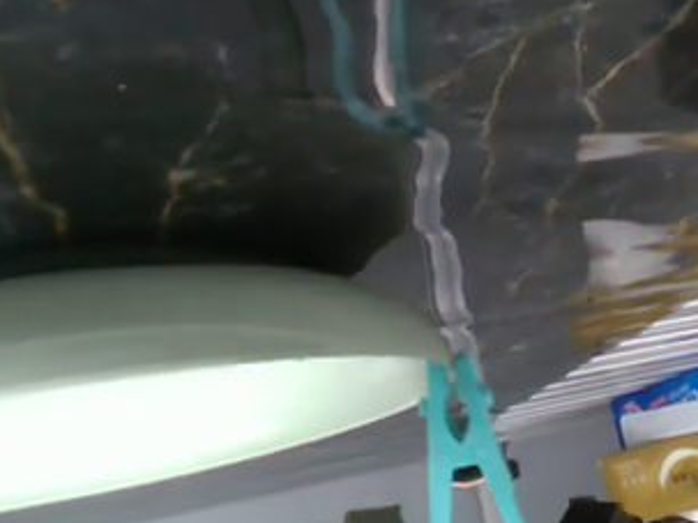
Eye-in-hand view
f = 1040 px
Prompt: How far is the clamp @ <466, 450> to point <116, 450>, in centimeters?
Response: 14 centimeters

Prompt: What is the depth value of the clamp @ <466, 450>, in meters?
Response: 0.26 meters

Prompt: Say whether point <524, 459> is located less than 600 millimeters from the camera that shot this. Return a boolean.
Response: false

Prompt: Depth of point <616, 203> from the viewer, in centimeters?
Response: 27 centimeters

